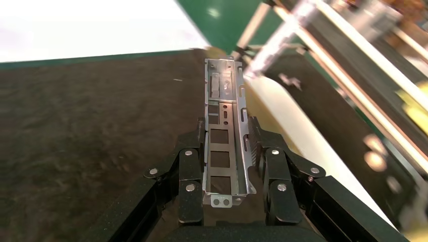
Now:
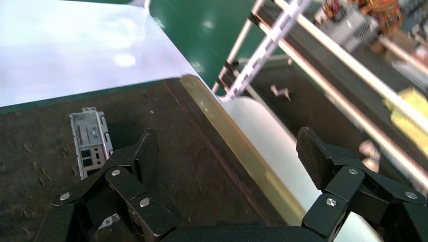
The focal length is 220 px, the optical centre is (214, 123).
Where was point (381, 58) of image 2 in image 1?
[396, 51]
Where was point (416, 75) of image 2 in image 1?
out of view
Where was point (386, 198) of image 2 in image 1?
on the gripper
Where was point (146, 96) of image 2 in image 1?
[171, 63]
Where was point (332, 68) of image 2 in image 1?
[349, 57]
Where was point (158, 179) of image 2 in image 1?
hidden
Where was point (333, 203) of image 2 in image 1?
on the gripper
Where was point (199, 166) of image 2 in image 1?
hidden
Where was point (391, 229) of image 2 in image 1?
on the gripper
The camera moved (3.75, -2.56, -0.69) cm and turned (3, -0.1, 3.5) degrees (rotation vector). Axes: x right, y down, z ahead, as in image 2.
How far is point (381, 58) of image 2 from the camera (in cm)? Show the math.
Match in image 1: (396, 51)
Lens distortion: small
Corrected for the turn = (396, 51) rotated by (-3, 0.1, -3.5) degrees = (389, 53)
Parallax in x = 389 - 381 = 8 px, too small to triangulate
Estimated depth ≈ 108.1 cm
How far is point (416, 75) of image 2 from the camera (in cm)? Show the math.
Match in image 1: out of view, so can't triangulate
Estimated depth ≈ 111.0 cm
